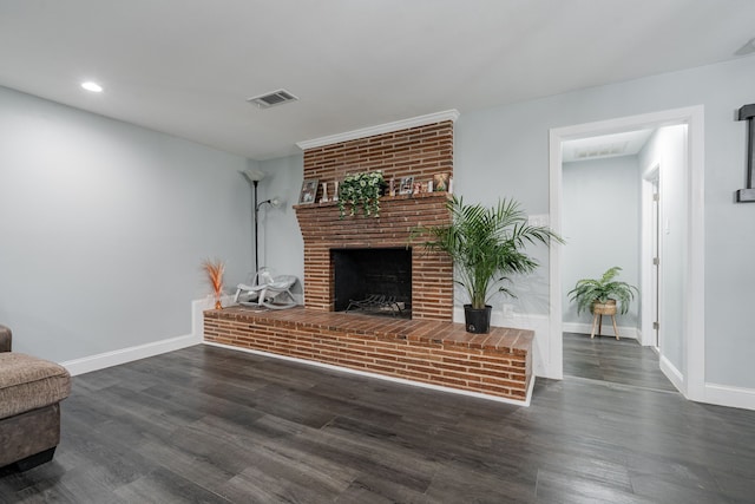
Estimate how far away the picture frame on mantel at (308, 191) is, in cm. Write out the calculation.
Edges: (311, 178), (306, 204)
Real size ≈ 32.7 cm
Apparent size = √((311 − 306)² + (204 − 178)²) = 26 px
Focal length ≈ 350 px
Distance from the camera = focal length × real size ÷ apparent size = 350 × 32.7 ÷ 26 = 440.2 cm
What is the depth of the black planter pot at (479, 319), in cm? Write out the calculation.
Edges: (470, 304), (470, 333)
Real size ≈ 25.2 cm
Apparent size = 333 − 304 = 29 px
Distance from the camera = focal length × real size ÷ apparent size = 350 × 25.2 ÷ 29 = 304.1 cm
